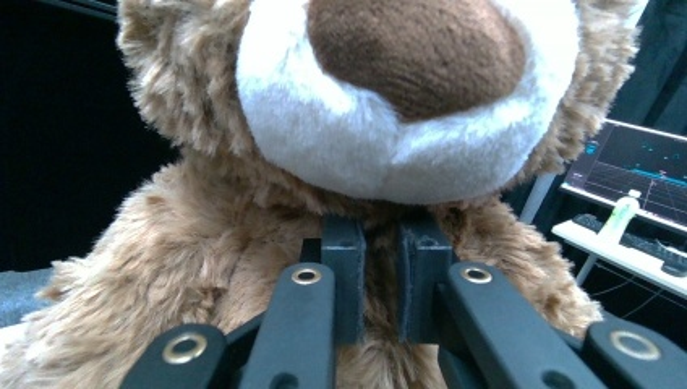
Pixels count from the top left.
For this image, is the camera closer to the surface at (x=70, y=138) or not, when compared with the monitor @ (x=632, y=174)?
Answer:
yep
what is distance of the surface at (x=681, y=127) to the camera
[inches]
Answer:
59.1 inches
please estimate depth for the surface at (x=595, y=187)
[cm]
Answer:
154.4 centimetres
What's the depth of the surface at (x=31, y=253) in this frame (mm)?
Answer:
1197 millimetres
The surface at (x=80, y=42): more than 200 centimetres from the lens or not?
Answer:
nope
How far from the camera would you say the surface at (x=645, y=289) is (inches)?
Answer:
58.7 inches
